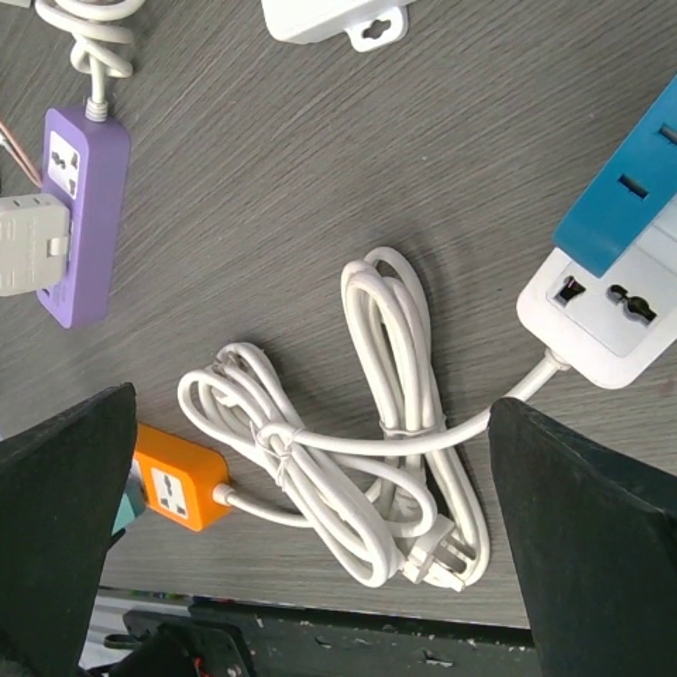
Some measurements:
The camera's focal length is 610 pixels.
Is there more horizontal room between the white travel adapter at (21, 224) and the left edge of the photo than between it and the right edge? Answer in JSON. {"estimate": "no"}
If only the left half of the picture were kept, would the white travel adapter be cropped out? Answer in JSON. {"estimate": "no"}
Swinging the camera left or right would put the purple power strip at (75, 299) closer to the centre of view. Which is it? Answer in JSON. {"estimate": "left"}
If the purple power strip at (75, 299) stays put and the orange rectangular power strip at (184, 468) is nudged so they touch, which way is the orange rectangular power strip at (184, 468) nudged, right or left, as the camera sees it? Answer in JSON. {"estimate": "left"}
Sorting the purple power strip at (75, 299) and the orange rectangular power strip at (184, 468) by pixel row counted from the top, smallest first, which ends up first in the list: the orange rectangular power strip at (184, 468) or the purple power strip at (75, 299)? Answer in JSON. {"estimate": "the purple power strip"}
